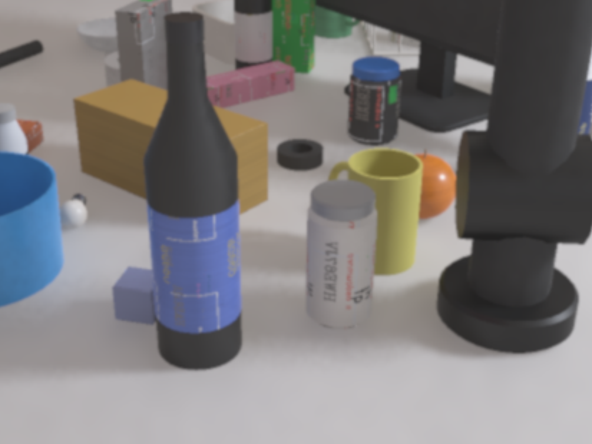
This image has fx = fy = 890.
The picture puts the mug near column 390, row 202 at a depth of 87.3 cm.
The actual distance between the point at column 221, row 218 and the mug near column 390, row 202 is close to 22.2 cm.
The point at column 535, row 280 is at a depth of 79.2 cm.
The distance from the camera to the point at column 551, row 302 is 80.8 cm.
